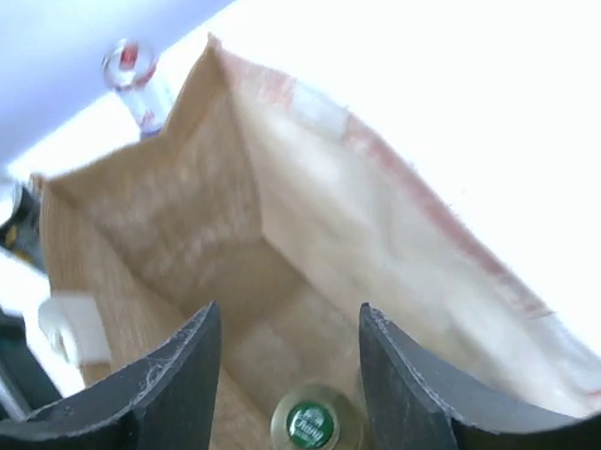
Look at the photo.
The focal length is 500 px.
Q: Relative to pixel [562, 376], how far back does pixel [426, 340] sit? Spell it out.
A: Fifteen centimetres.
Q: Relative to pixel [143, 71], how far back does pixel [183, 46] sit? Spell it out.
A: Nineteen centimetres.
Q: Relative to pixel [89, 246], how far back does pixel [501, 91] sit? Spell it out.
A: Thirty centimetres.
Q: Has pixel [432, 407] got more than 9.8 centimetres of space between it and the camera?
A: No.
